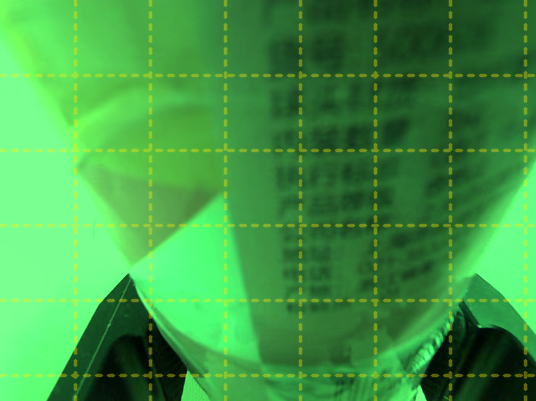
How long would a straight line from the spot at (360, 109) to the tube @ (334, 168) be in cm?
0.9 centimeters.
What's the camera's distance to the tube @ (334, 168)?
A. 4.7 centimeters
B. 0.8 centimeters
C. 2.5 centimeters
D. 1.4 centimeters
A
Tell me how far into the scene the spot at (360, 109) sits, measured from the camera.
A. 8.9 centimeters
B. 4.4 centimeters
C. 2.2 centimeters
B
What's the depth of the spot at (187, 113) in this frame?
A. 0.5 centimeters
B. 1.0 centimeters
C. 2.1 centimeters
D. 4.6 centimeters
D
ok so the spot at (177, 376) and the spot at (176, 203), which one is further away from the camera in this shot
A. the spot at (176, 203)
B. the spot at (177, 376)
B
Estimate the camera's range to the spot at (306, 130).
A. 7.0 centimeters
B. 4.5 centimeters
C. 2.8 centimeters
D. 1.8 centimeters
B
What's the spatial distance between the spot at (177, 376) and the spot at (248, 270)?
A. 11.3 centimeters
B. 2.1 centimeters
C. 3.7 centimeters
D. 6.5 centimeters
C
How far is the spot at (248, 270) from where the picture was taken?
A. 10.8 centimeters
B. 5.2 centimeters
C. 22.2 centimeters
B
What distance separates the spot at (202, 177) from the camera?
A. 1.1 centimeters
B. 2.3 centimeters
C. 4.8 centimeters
C
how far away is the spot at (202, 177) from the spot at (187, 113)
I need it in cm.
0.9 centimeters.
